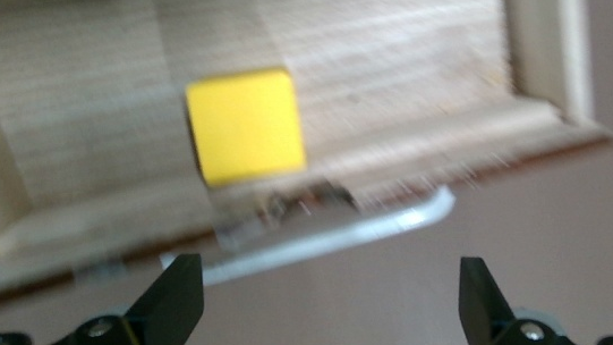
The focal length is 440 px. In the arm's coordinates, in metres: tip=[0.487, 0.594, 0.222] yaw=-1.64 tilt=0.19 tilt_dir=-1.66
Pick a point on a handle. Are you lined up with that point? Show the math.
Handle: pixel (339, 232)
Going straight down, the gripper lands at: (319, 214)
Gap right in the picture ~ 0.015 m
Gap up in the picture ~ -0.022 m
Picture right, in the arm's axes = (cos(yaw), sin(yaw)) = (cos(-1.64), sin(-1.64)) = (-0.069, -0.998)
Picture up, in the arm's axes = (-sin(yaw), cos(yaw)) = (0.998, -0.069)
Move = gap right * picture right + gap up * picture up = 0.015 * (-0.069, -0.998) + (-0.022) * (0.998, -0.069) = (-0.023, -0.013) m
New position = tip + move = (0.487, 0.594) + (-0.023, -0.013) = (0.464, 0.581) m
Distance to move = sqrt((-0.023)**2 + (-0.013)**2) = 0.026 m
Lined up (within 0.02 m)? 0.026 >= 0.02, so no
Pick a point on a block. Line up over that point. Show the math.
Block: pixel (246, 125)
Going straight down, the gripper lands at: (319, 214)
Gap right in the picture ~ -0.034 m
Gap up in the picture ~ 0.044 m
Picture right, in the arm's axes = (cos(yaw), sin(yaw)) = (cos(-1.64), sin(-1.64)) = (-0.069, -0.998)
Picture up, in the arm's axes = (-sin(yaw), cos(yaw)) = (0.998, -0.069)
Move = gap right * picture right + gap up * picture up = -0.034 * (-0.069, -0.998) + 0.044 * (0.998, -0.069) = (0.046, 0.031) m
New position = tip + move = (0.487, 0.594) + (0.046, 0.031) = (0.533, 0.625) m
Distance to move = sqrt(0.046**2 + 0.031**2) = 0.055 m
Already lined up (within 0.02 m)? 0.055 >= 0.02, so no
